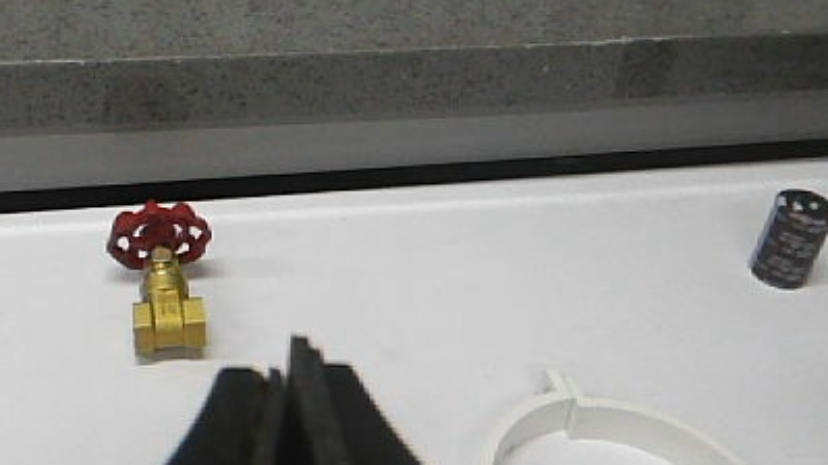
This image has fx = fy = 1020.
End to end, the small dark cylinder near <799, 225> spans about 5.3 cm.
